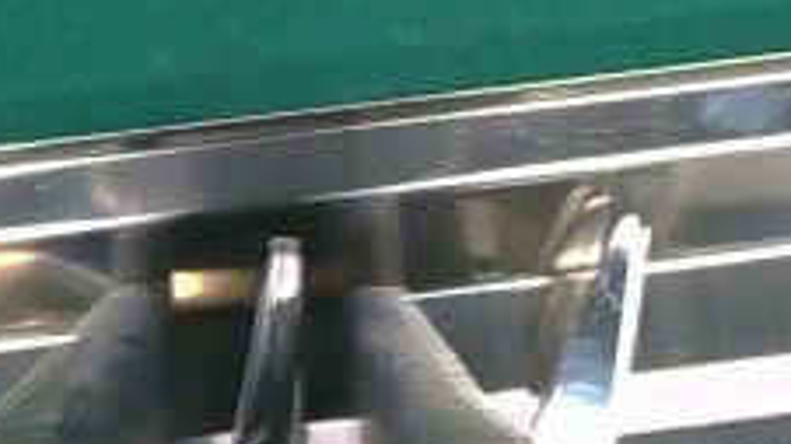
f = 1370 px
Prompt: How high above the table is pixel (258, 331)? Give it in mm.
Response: 0 mm

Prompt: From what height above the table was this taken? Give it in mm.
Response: 152 mm

